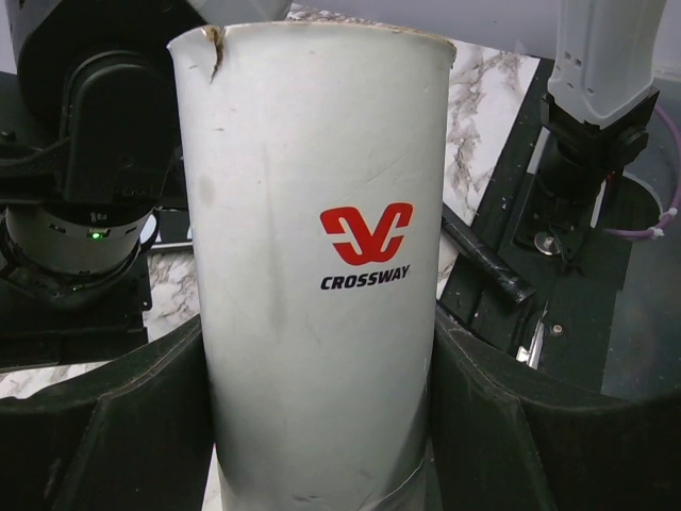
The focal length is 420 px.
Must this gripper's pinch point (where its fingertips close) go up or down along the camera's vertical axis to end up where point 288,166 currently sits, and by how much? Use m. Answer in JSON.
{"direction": "up", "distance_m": 0.036}

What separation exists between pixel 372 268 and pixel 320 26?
0.044 m

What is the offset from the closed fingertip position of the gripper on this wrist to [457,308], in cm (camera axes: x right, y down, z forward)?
(12.1, 2.9, 27.2)

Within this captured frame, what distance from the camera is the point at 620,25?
10.71 inches

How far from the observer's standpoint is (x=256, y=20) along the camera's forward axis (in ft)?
0.456

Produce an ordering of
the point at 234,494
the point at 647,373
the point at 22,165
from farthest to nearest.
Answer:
the point at 647,373 → the point at 22,165 → the point at 234,494

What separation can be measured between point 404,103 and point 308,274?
37mm

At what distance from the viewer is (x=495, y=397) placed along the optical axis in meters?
0.070

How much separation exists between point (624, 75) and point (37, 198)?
37.6cm

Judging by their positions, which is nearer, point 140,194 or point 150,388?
point 150,388

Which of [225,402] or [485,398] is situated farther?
[225,402]

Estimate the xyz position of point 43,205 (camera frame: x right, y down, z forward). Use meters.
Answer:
(-0.118, -0.022, 0.162)

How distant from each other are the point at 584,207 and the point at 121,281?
46.0 centimetres

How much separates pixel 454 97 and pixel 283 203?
0.575 metres

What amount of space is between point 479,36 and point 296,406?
74.7 centimetres

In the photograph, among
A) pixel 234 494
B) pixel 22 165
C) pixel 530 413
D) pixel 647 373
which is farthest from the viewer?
pixel 647 373

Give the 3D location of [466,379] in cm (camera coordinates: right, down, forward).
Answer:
(2.5, 2.5, 8.6)

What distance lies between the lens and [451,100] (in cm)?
57.8

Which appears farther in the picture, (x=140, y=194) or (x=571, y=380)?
(x=571, y=380)

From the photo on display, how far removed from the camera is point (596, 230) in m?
0.451

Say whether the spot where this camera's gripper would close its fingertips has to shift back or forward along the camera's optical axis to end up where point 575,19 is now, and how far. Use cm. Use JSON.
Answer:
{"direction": "forward", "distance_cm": 13.4}

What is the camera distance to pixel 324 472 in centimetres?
9.6

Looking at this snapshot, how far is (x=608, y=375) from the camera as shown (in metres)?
0.369

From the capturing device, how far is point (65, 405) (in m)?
0.063

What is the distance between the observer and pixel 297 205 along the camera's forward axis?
0.077 m

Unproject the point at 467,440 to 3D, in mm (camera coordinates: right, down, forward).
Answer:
(26, 37, 85)

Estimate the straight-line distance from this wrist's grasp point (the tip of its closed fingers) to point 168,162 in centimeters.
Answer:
8.0
